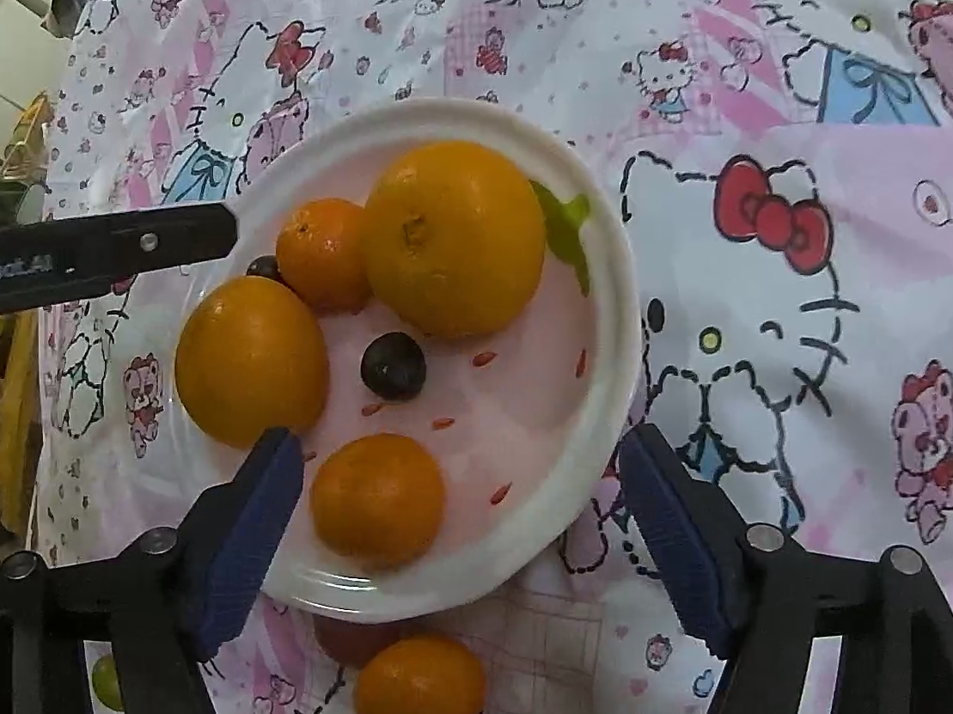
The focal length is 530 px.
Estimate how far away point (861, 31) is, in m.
0.145
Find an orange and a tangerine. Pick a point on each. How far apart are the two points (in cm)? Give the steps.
Orange: at (455, 219), depth: about 14.9 cm
Tangerine: at (418, 696), depth: about 12.0 cm
Gap across the image: about 13.7 cm
Depth gap = 14.9 - 12.0 = 2.9 cm
Total distance = sqrt(gap across the image^2 + depth gap^2) = sqrt(13.7^2 + 2.9^2) = 14.0 cm
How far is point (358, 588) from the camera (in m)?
0.150
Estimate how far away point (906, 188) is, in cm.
12.4
